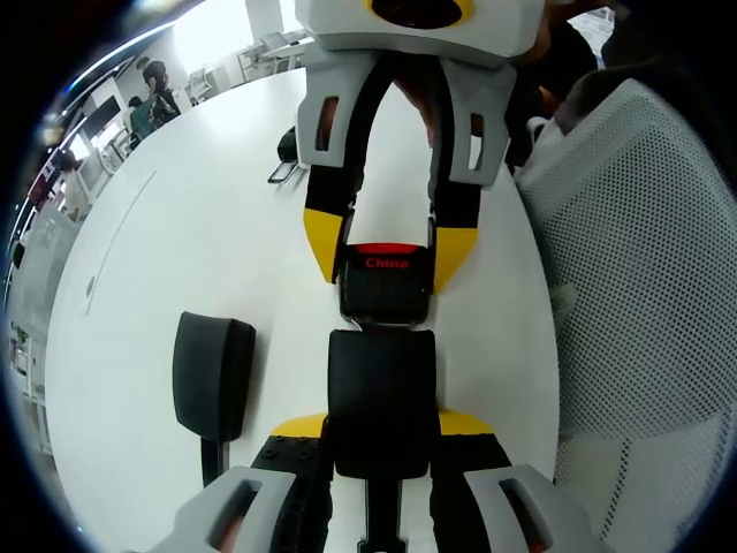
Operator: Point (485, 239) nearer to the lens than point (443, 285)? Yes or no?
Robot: no
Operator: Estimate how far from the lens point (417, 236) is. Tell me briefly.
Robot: Somewhere near 169 mm.
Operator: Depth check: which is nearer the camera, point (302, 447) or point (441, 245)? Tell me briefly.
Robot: point (302, 447)
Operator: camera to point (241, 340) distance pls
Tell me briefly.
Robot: The depth is 121 mm.
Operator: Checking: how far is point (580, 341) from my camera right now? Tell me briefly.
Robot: Somewhere near 132 mm.
